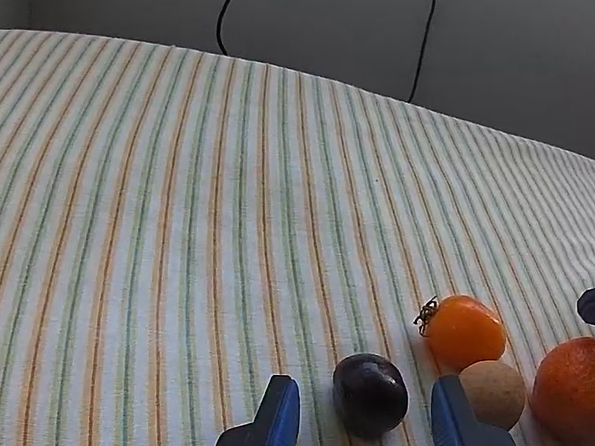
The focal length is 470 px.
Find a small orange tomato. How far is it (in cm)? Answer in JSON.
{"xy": [464, 332], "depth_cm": 14.9}
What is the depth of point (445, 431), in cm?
9.6
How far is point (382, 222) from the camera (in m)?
0.19
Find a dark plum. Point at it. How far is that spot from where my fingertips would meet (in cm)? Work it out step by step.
Where the fingertips would meet: pixel (365, 389), depth ≈ 13.1 cm
Dark plum: pixel (370, 395), depth ≈ 12.0 cm
Forward = object depth − fingertip depth = 12.0 − 13.1 = -1.1 cm
Right of the fingertips ≈ 0.1 cm
Down from the fingertips ≈ -0.1 cm
Total distance = √(forward² + right² + down²) = √((-1.1)² + 0.1² + (-0.1)²) = 1.1 cm
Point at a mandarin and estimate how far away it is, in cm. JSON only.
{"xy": [582, 389], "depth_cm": 14.0}
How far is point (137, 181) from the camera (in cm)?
15.6
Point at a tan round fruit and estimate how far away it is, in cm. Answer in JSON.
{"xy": [496, 393], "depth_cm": 13.3}
